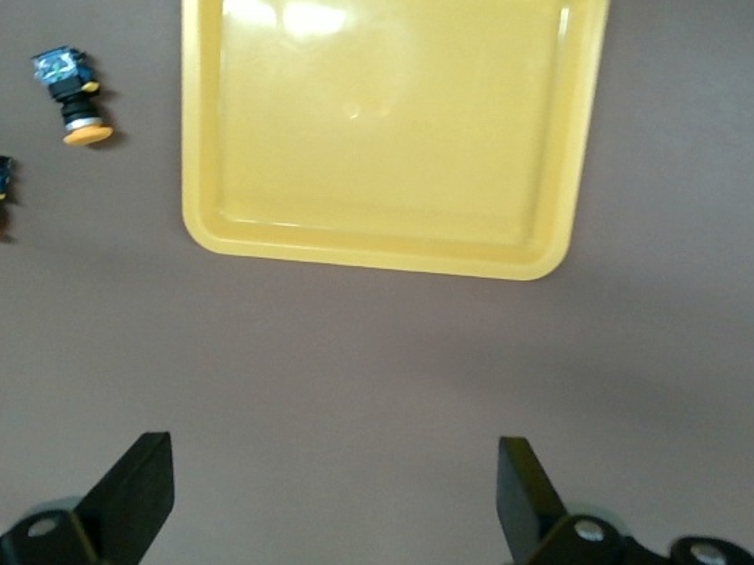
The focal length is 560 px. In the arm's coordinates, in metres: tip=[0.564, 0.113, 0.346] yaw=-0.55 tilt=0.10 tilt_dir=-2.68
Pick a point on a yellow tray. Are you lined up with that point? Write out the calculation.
Yellow tray: at (381, 103)
Spot straight below the gripper: (382, 234)
Offset right in the picture ≈ -0.001 m
Offset up in the picture ≈ 0.116 m
Picture right, in the arm's axes = (cos(yaw), sin(yaw)) = (cos(-0.55), sin(-0.55)) = (0.853, -0.523)
Picture up, in the arm's axes = (-sin(yaw), cos(yaw)) = (0.523, 0.853)
Move = offset right × picture right + offset up × picture up = -0.001 × (0.853, -0.523) + 0.116 × (0.523, 0.853) = (0.060, 0.099) m
Target = tip + move = (0.564, 0.113) + (0.060, 0.099) = (0.624, 0.212) m
Distance to move = √(0.060² + 0.099²) = 0.116 m
Lined up (within 0.02 m)? 0.116 ≥ 0.02, so no
